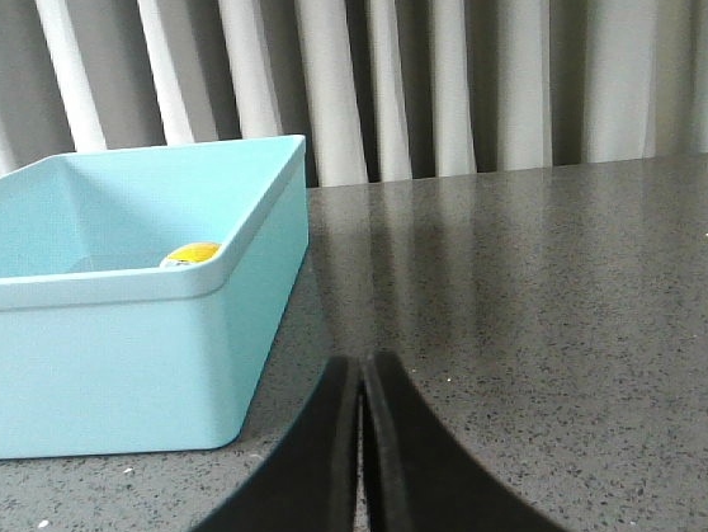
Query: Estimate how far from the lens pixel (147, 27) is.
Result: 69.9cm.
Query: in the picture how much farther away pixel (211, 373) is than pixel (525, 512)
Result: 23.3cm.
Query: Does pixel (75, 80) sit beyond the 50cm mark from the camera?
Result: Yes.
Query: Estimate the extra distance from the camera to pixel (94, 419) compared with pixel (326, 511).
Result: 24.7cm.
Query: please estimate depth for pixel (136, 119)
Result: 77.4cm.
Query: How long would a straight line from pixel (147, 27) to pixel (75, 80) be?
Result: 10.7cm.
